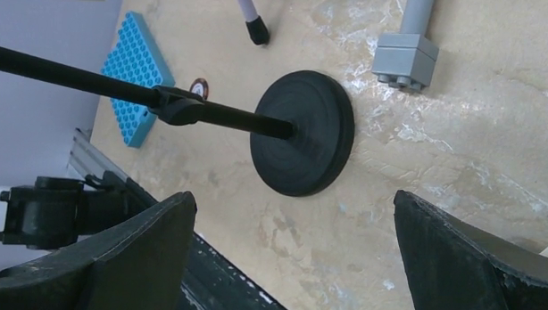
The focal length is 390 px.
(1) For this image, is the camera closer to the spot at pixel (186, 50) or not, when compared with the spot at pixel (321, 21)? Write 1 for yes and 0 for no.
Solution: 0
(2) Judge whether the spot at pixel (252, 173) lies more than 60 cm away from the camera. Write 1 for yes and 0 for no.
Solution: 0
(3) Relative to the spot at pixel (105, 248), how far back does the spot at pixel (195, 7) sit? Answer in a sentence.
Solution: The depth gap between the spot at pixel (105, 248) and the farther spot at pixel (195, 7) is 43.4 cm.
(4) What's the z-distance of the spot at pixel (331, 223) from the camera? Answer in a sentence.
Solution: The spot at pixel (331, 223) appears at a camera distance of 32.5 cm.
